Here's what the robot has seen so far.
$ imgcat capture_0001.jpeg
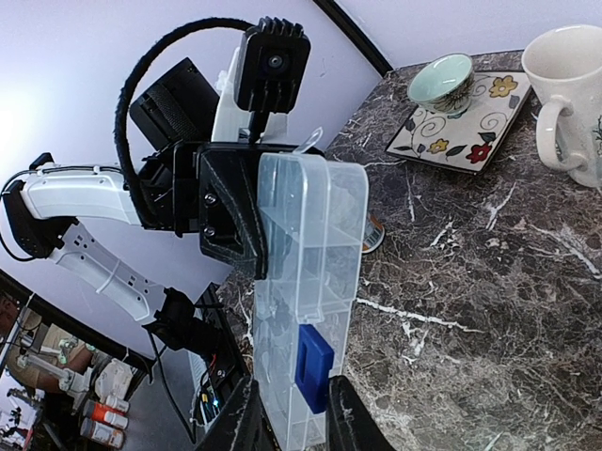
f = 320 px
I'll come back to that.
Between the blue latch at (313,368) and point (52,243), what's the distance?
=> Point (52,243) lies at a distance from the blue latch at (313,368) of about 432 mm.
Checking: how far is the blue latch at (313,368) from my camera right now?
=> From where the picture was taken, the blue latch at (313,368) is about 92 mm away.
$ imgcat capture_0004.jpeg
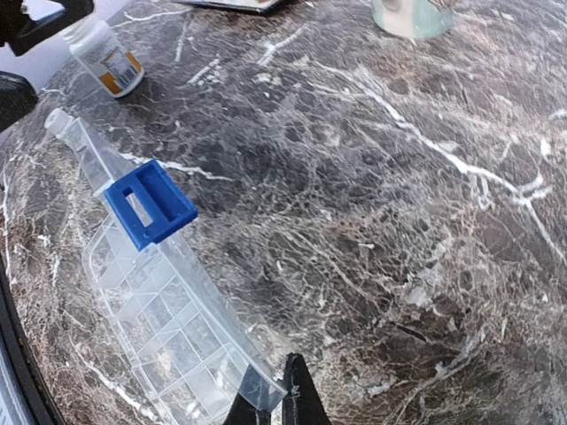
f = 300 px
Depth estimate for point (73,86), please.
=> The z-distance from the camera to point (73,86) is 375 mm.
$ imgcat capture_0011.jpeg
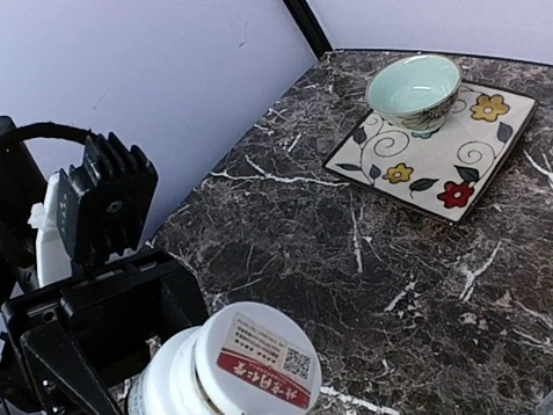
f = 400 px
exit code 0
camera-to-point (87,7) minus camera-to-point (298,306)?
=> How much farther point (87,7) is than point (298,306) from the camera: 113 mm.
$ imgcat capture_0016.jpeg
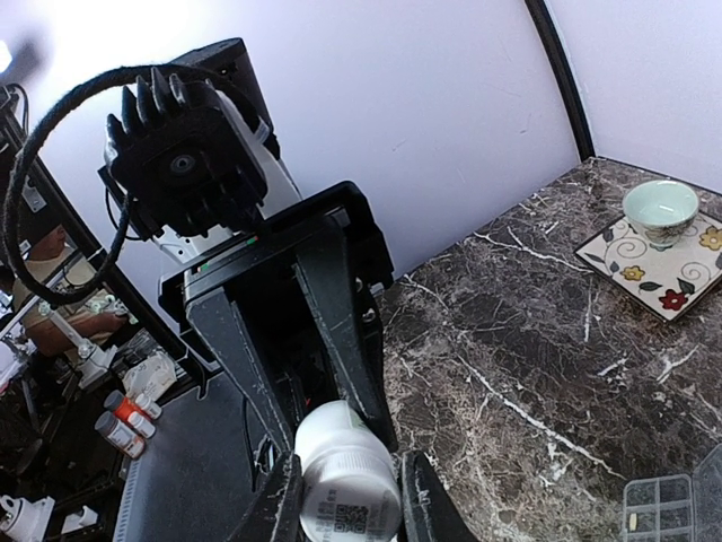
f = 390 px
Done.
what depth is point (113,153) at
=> Measured from the camera, point (113,153) is 83 mm away.
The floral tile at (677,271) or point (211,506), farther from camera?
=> Of the floral tile at (677,271) and point (211,506), the more remote from the camera is point (211,506).
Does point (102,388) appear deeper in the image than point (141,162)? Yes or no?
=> yes
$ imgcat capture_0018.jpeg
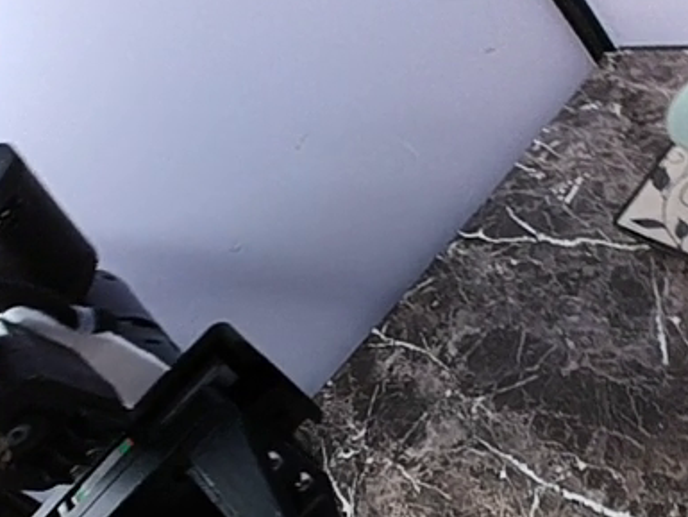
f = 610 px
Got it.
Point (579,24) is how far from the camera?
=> The range from the camera to point (579,24) is 797 mm.
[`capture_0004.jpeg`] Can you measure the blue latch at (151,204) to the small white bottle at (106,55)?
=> The small white bottle at (106,55) lies at a distance from the blue latch at (151,204) of about 271 mm.
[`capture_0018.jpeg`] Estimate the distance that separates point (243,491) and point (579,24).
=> As the crow flies, point (243,491) to point (579,24) is 840 mm.
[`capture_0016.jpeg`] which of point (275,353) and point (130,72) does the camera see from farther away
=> Between point (275,353) and point (130,72), the object deeper in the scene is point (275,353).
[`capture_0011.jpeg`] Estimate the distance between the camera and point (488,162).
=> The depth of point (488,162) is 379 mm.
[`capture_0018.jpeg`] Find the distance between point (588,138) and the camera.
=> The depth at point (588,138) is 691 mm.
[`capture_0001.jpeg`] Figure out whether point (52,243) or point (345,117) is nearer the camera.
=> Of point (345,117) and point (52,243), the lower depth value goes to point (52,243).
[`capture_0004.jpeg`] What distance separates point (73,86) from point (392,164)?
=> Point (73,86) and point (392,164) sit about 468 mm from each other.
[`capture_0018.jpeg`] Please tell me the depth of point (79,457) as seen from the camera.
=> The depth at point (79,457) is 140 mm.
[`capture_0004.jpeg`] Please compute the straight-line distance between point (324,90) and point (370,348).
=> The straight-line distance between point (324,90) and point (370,348) is 177 mm.
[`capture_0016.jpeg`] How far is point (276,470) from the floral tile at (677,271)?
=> Straight-line distance, point (276,470) to the floral tile at (677,271): 543 mm.
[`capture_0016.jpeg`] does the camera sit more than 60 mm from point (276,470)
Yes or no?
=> yes
